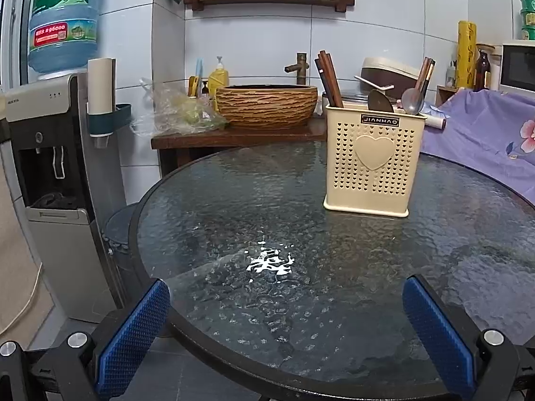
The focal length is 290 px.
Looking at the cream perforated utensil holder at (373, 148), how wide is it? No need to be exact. 131 mm.
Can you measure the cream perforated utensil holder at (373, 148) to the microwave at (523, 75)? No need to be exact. 1017 mm.
